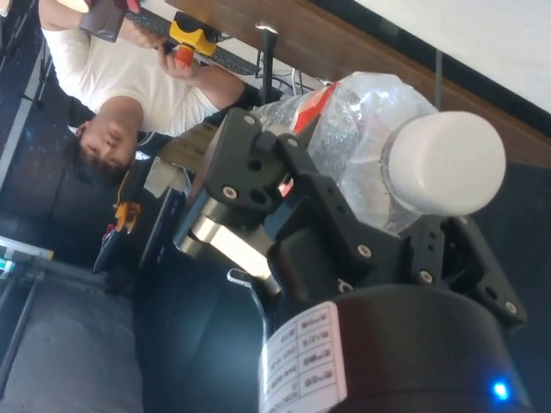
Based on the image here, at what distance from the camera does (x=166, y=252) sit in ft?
13.327

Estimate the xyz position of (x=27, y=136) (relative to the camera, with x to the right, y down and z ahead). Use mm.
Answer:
(-1871, -595, 3959)

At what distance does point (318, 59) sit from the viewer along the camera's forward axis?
0.961 meters

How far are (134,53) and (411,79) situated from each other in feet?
3.653

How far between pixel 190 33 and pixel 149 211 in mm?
3469

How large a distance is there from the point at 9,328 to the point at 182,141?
1618 mm

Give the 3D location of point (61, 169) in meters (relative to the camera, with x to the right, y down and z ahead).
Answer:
(-1.691, -0.359, 4.145)

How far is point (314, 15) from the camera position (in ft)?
2.416

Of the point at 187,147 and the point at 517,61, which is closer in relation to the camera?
the point at 517,61

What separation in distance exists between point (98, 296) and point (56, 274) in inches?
15.34

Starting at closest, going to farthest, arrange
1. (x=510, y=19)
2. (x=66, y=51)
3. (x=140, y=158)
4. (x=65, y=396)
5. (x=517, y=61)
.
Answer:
(x=510, y=19) < (x=517, y=61) < (x=66, y=51) < (x=140, y=158) < (x=65, y=396)

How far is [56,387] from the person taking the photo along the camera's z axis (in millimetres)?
3028

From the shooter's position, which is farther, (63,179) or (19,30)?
(63,179)

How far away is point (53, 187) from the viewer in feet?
13.658

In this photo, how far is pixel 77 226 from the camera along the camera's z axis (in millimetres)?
4336

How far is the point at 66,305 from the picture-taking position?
3984 mm

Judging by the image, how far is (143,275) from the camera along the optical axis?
4425mm

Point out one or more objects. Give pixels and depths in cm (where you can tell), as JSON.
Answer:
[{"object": "bottle", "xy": [353, 138]}, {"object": "white cap", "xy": [442, 162]}, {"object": "white shirt", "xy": [129, 77], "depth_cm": 169.7}]
